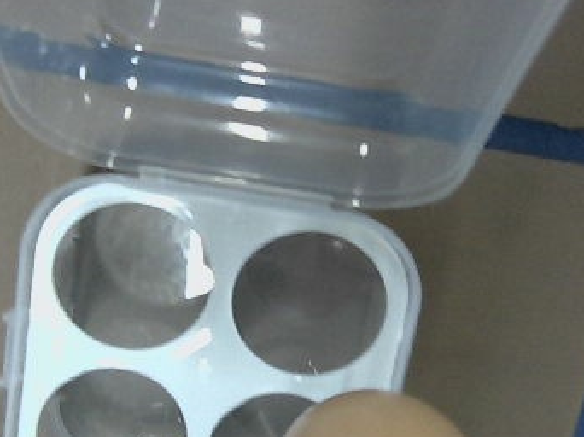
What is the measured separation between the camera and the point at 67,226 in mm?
197

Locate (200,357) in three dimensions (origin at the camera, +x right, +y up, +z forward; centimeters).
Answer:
(-2.4, -3.7, 21.0)

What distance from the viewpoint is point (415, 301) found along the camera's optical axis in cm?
20.4

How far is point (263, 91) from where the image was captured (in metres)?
0.223

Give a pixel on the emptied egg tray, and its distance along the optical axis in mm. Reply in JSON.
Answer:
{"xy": [202, 349], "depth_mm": 209}

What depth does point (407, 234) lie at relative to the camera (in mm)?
230

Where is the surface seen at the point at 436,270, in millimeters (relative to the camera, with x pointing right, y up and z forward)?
(42, -15, 231)

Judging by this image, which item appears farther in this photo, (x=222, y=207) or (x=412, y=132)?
(x=412, y=132)

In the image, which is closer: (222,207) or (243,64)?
(222,207)

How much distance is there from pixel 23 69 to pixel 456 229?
0.131 metres

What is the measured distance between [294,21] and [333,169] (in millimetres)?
42

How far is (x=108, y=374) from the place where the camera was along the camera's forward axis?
0.731 feet

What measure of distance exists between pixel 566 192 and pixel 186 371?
119mm

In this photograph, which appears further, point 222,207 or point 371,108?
point 371,108

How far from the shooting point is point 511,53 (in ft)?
0.723

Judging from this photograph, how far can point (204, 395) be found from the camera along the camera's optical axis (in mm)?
212

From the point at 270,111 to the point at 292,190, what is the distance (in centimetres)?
2.7

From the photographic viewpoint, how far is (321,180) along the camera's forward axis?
8.91 inches
